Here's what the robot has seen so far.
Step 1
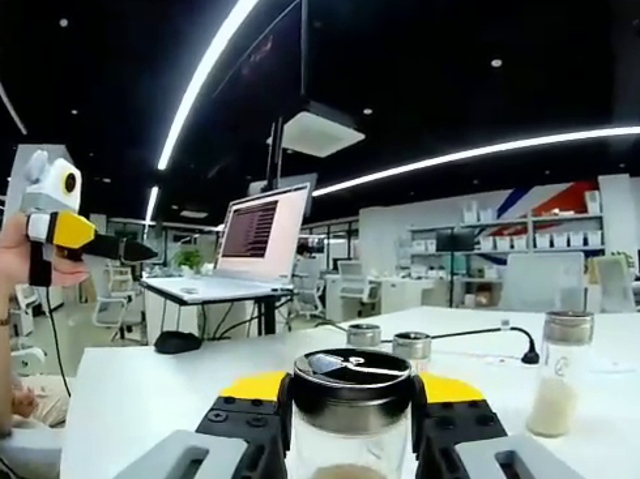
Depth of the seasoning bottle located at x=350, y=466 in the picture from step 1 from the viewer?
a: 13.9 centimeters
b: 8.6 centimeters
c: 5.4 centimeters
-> b
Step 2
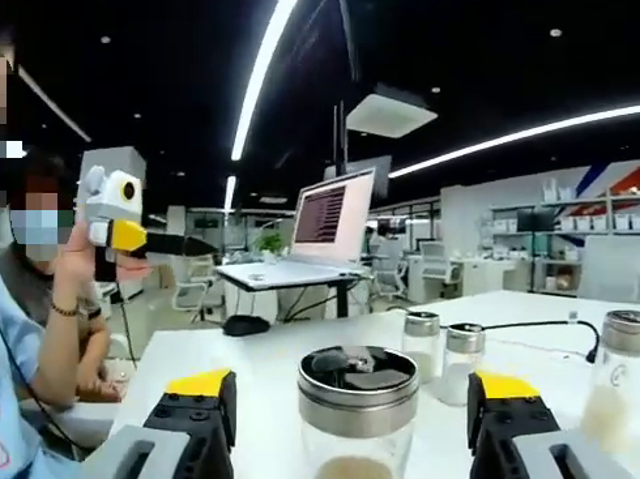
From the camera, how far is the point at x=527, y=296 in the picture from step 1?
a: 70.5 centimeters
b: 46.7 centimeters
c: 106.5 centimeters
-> c
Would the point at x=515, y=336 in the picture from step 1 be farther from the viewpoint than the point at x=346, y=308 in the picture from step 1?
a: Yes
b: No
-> b
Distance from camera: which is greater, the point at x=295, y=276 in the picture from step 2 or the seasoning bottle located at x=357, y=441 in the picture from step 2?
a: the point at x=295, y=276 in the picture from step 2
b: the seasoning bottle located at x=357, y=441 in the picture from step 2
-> a
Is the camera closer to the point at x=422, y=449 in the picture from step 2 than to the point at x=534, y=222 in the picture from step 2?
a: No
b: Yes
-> b
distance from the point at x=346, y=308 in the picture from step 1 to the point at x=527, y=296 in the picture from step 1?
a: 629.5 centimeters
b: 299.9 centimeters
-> b
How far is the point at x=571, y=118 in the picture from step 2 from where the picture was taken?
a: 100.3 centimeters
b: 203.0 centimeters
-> b
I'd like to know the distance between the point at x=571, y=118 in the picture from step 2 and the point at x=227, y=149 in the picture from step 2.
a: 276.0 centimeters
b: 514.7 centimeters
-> b
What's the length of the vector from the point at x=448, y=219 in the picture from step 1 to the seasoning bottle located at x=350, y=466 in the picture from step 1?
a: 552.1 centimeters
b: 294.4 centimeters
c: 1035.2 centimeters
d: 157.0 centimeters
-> a
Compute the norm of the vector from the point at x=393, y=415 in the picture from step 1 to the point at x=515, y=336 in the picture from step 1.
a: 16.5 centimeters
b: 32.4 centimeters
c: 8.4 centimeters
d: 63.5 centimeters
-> d
